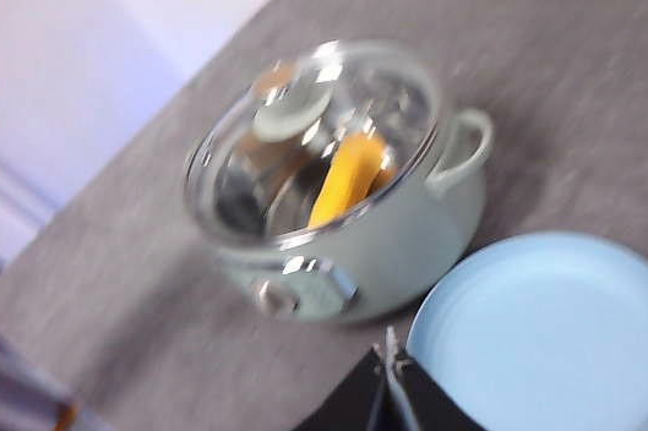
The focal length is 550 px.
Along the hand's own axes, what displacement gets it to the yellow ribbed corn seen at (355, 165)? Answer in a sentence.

You'd move 2.8 centimeters to the left, 3.4 centimeters down and 37.6 centimeters forward.

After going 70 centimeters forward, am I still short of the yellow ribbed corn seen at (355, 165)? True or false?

False

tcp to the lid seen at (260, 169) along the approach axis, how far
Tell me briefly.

Around 41.5 centimeters to go.

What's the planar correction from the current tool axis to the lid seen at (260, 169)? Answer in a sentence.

In gripper coordinates, pointing the fingers straight at the lid seen at (260, 169) calls for a shift of 12.4 centimeters to the left and 4.6 centimeters down.

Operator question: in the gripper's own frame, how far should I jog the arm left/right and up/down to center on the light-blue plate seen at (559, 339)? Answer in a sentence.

In gripper coordinates, pointing the fingers straight at the light-blue plate seen at (559, 339) calls for a shift of 12.8 centimeters to the right and 13.7 centimeters down.

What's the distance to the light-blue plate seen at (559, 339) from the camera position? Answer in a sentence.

It's 41.2 centimeters away.

